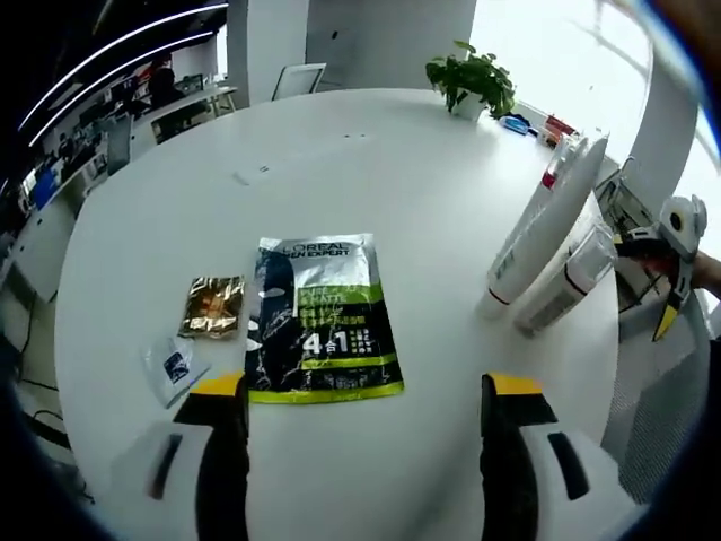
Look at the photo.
Question: Is the spot at pixel [218, 255] further away from the camera than the spot at pixel [533, 352]?
Answer: yes

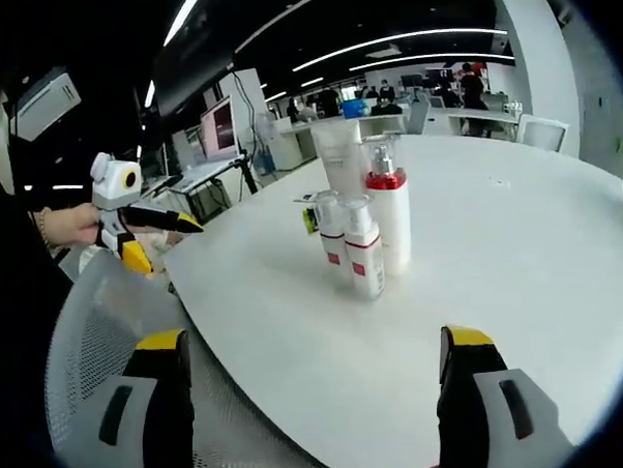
Question: Is the spot at pixel [340, 364] further away from the camera than the spot at pixel [450, 175]?
Answer: no

